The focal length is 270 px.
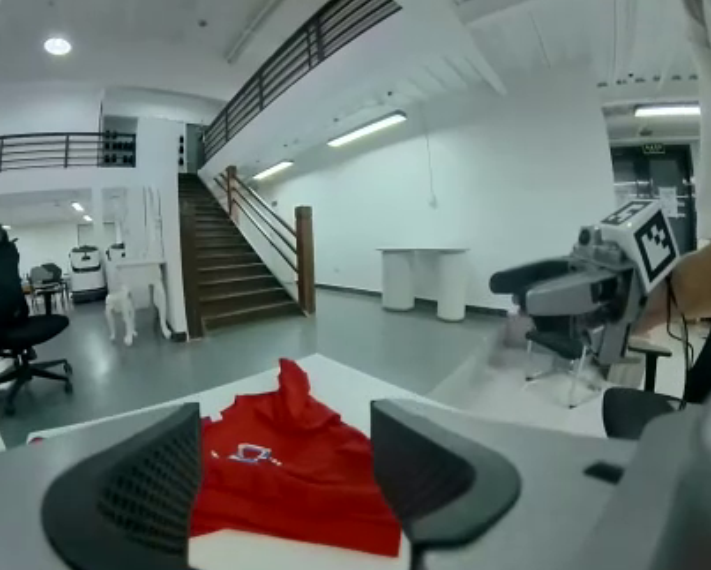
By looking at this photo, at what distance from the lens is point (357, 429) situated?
470 mm

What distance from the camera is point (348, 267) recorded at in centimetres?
438.9

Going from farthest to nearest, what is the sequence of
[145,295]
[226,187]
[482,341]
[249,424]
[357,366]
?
[226,187], [145,295], [482,341], [357,366], [249,424]

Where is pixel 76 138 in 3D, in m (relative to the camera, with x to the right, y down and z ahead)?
(-5.501, -3.120, 3.101)

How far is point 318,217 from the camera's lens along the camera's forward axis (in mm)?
4684

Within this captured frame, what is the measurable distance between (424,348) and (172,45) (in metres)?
7.731

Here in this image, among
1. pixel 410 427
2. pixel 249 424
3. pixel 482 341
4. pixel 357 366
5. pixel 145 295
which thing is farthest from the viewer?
pixel 145 295

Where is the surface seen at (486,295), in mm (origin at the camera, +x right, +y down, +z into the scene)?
(1513, 124, 3084)

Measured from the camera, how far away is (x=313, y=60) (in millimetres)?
2676

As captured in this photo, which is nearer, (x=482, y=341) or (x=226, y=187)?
(x=482, y=341)

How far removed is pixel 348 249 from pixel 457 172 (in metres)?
2.005

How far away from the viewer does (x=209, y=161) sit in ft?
15.196

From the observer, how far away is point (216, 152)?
436.2 centimetres

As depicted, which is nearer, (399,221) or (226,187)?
(399,221)

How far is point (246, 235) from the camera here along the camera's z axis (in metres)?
4.066

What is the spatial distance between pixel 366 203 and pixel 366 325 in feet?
6.721

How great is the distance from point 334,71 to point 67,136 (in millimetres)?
5431

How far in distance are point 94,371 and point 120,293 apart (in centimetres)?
77.6

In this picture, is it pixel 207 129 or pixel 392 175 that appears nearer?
pixel 392 175

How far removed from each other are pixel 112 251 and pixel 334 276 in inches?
167.39

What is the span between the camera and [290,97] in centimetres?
289.5

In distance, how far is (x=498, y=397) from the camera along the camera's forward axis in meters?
1.907

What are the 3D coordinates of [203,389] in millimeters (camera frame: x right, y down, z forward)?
(-906, 664, 1402)
